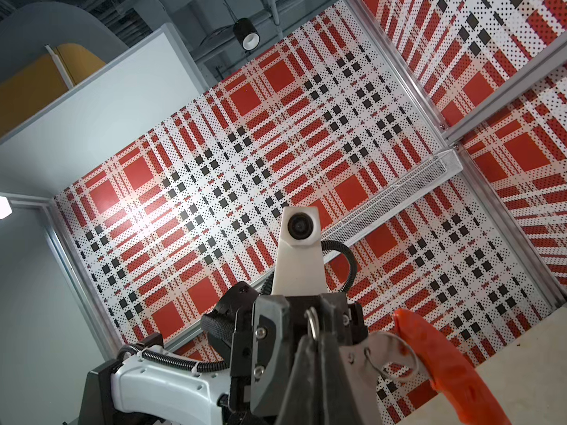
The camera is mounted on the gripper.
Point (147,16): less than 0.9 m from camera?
No
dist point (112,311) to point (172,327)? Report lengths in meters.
roughly 0.175 m
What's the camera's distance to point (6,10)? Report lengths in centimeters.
The camera is 164.1 cm from point (6,10).
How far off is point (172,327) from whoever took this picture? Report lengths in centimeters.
It's 76.9 cm away.
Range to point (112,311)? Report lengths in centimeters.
Maybe 80.4 cm.
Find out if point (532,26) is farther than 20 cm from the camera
Yes
